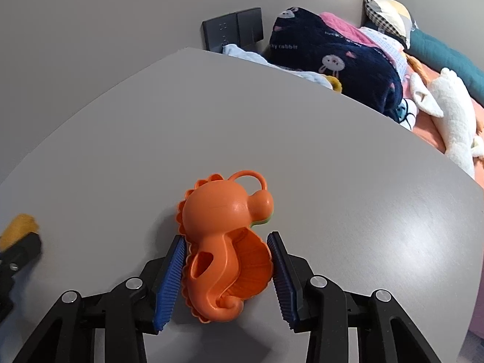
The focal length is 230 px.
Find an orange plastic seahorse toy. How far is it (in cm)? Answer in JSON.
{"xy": [222, 230], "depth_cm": 10.5}
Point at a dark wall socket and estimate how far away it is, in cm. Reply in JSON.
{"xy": [232, 27], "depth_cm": 37.5}
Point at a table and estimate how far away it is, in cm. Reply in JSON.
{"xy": [336, 164], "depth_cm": 16.6}
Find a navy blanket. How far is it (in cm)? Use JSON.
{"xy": [333, 61], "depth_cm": 33.6}
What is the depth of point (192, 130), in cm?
20.3
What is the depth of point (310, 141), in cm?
18.2
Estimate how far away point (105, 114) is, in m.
0.24
